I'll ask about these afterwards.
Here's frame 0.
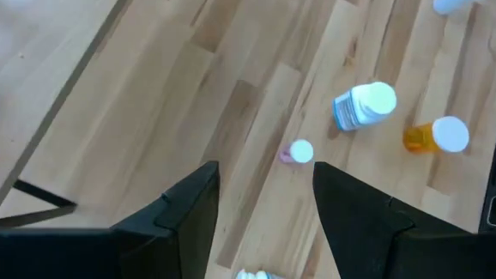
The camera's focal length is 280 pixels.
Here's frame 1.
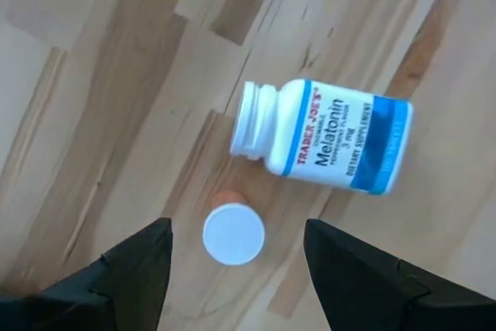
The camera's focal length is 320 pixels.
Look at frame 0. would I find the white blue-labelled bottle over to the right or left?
right

